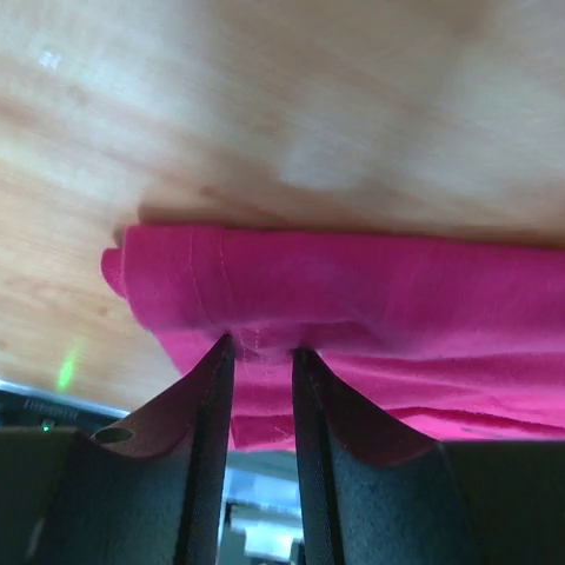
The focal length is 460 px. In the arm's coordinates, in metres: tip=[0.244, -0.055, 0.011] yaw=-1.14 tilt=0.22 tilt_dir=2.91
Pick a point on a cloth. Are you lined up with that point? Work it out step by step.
Cloth: pixel (478, 341)
Going straight down, the gripper lands at: (262, 349)
Error right in the picture ≈ 0.055 m
Error up in the picture ≈ 0.033 m
Picture right, in the arm's axes = (cos(yaw), sin(yaw)) = (cos(-1.14), sin(-1.14)) = (0.418, -0.909)
Picture up, in the arm's axes = (-sin(yaw), cos(yaw)) = (0.909, 0.418)
Move = error right * picture right + error up * picture up = 0.055 * (0.418, -0.909) + 0.033 * (0.909, 0.418) = (0.053, -0.036) m
New position = tip + move = (0.244, -0.055) + (0.053, -0.036) = (0.297, -0.091) m
Length of the move = sqrt(0.053^2 + (-0.036)^2) = 0.064 m
Lined up (within 0.02 m)? 0.064 >= 0.02, so no
